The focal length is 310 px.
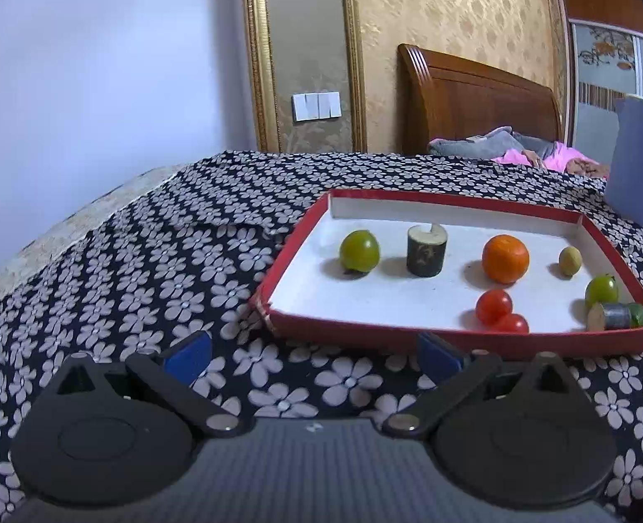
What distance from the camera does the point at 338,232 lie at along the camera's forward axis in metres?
0.321

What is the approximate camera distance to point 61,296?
25.0 cm

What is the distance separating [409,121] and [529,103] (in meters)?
1.144

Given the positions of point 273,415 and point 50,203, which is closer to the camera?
point 273,415

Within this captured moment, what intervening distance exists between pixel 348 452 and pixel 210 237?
322mm

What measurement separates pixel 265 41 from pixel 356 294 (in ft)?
2.827

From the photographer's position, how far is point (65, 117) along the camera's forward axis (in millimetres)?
549

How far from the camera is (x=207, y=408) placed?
0.064 meters

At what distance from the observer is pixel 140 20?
575 millimetres

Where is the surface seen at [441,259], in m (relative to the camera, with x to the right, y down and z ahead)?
(0.101, -0.001, 0.247)

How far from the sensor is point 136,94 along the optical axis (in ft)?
2.221

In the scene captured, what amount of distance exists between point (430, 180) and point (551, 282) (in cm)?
29.0

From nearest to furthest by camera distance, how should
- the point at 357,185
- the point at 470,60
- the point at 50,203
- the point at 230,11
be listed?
the point at 357,185, the point at 50,203, the point at 230,11, the point at 470,60

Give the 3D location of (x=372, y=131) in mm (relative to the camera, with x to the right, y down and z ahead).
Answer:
(198, -502, 1112)

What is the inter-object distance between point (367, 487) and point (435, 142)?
1.225 metres

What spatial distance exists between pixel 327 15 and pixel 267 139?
0.495m

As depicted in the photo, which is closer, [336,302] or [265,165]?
[336,302]

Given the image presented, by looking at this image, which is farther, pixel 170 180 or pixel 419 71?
pixel 419 71

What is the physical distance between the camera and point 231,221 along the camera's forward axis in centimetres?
38.1

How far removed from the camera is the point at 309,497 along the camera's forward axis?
0.132 ft

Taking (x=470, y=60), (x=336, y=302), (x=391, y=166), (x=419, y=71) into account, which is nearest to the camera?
(x=336, y=302)

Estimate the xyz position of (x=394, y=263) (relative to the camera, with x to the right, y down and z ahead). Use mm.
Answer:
(65, 2, 271)

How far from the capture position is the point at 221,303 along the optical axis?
23.9cm
